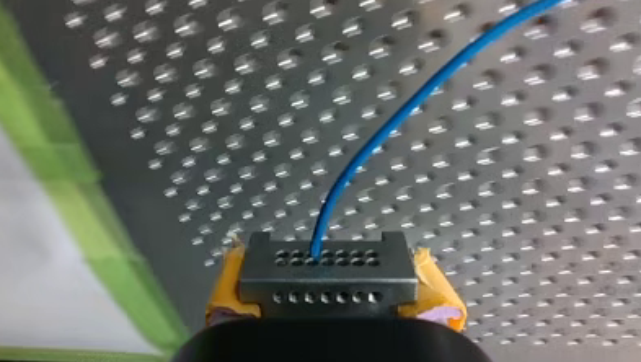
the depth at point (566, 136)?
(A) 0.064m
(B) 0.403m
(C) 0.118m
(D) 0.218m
(D)
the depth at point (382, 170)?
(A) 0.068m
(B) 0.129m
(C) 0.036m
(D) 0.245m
(D)
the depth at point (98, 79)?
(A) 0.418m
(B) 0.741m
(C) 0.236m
(C)
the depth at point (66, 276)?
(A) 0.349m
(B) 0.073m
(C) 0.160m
(A)
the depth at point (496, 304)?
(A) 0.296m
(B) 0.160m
(A)
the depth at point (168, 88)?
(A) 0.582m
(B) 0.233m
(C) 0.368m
(B)
